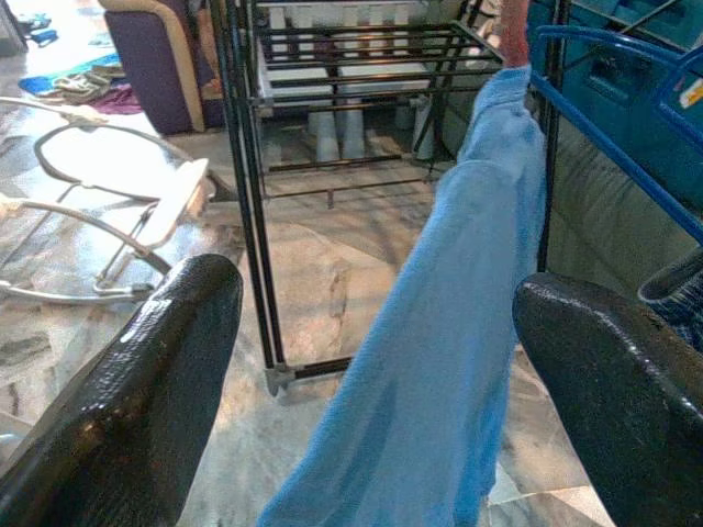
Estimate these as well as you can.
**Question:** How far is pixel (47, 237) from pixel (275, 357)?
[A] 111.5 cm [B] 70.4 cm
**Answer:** B

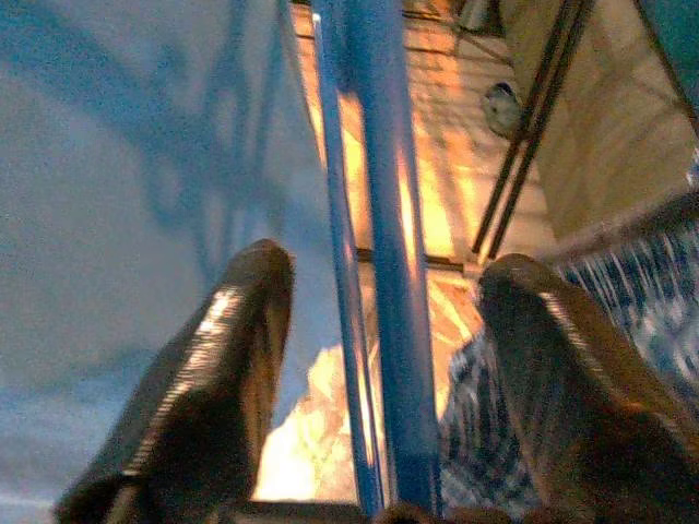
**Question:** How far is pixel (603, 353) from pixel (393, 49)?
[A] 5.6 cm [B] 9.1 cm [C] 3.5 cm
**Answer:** B

